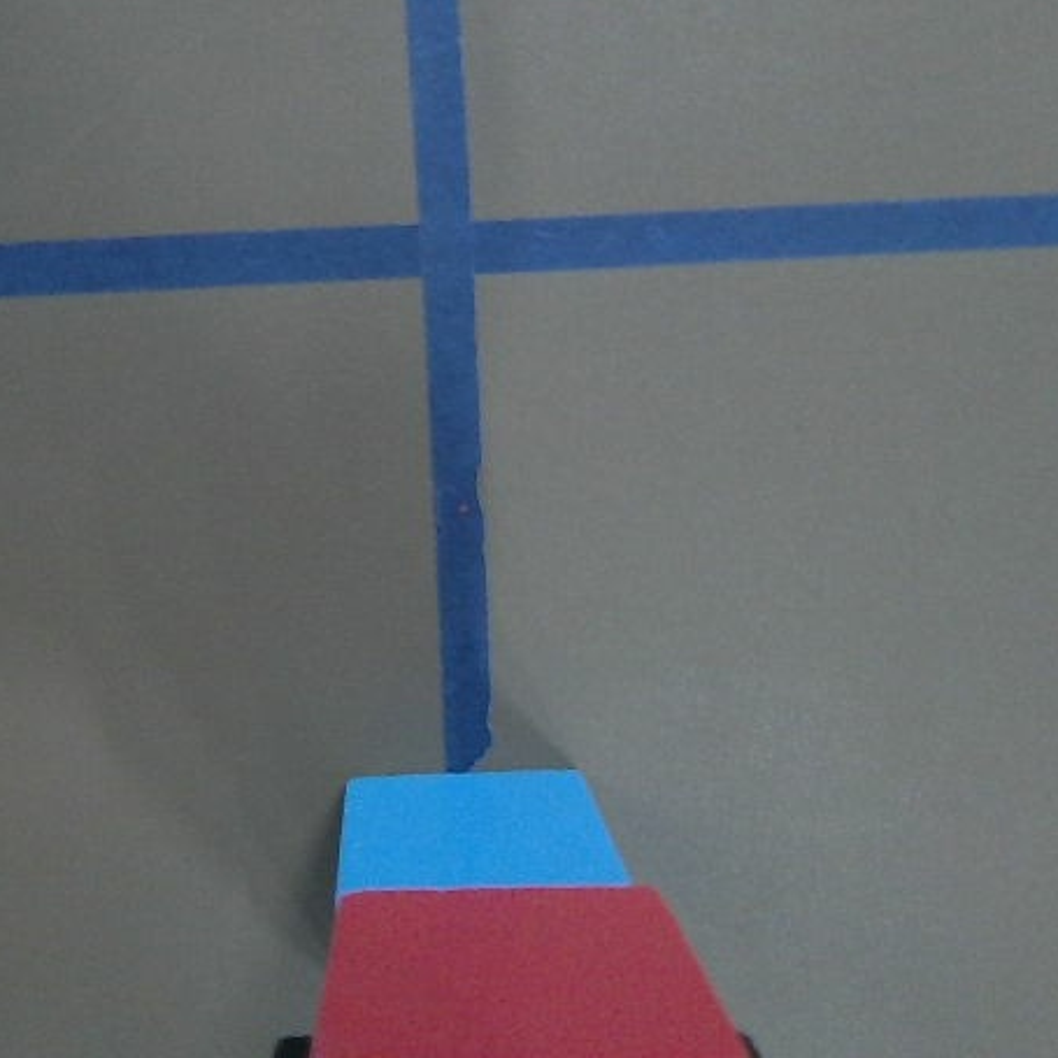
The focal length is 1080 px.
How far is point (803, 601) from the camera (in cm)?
22.2
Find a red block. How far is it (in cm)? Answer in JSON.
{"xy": [496, 970], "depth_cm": 14.2}
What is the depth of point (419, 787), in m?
0.22
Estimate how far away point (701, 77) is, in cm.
20.6
